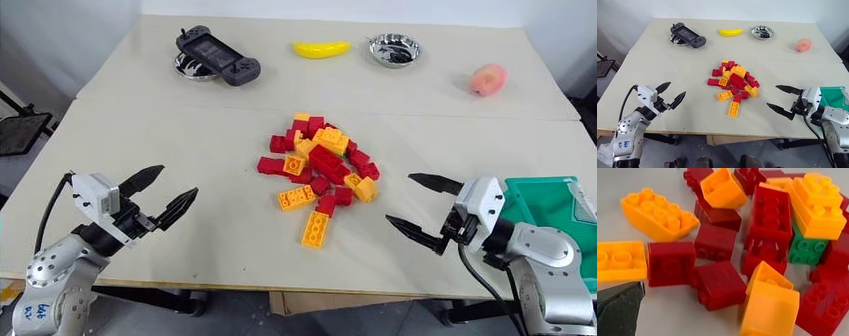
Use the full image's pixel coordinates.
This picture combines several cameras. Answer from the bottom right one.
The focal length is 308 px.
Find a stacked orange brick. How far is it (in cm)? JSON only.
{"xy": [819, 208], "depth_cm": 22.9}
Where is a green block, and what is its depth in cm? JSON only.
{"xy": [808, 249], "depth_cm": 24.8}
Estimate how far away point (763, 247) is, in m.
0.226
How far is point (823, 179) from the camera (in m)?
0.249
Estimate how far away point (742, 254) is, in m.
0.251
